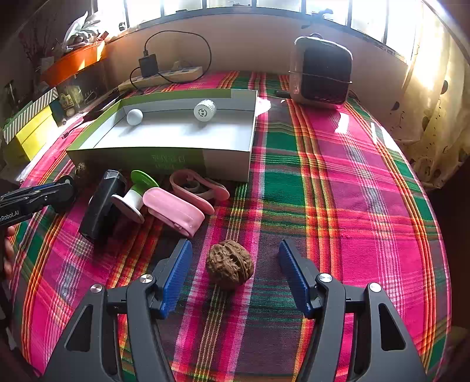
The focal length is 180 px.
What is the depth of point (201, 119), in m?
0.227
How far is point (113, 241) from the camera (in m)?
0.126
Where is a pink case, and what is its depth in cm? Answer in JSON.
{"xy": [173, 212], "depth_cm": 11.8}
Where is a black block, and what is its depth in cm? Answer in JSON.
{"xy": [101, 202], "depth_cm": 12.0}
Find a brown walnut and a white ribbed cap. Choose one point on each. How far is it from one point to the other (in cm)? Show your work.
Brown walnut: at (230, 263), depth ≈ 9.5 cm
White ribbed cap: at (204, 110), depth ≈ 21.4 cm
Difference in the image plane ≈ 15.3 cm
Depth difference = 21.4 - 9.5 = 11.9 cm
Straight-line distance = √(difference in the image plane² + depth difference²) = √(15.3² + 11.9²) = 19.4 cm
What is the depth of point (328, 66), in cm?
20.7
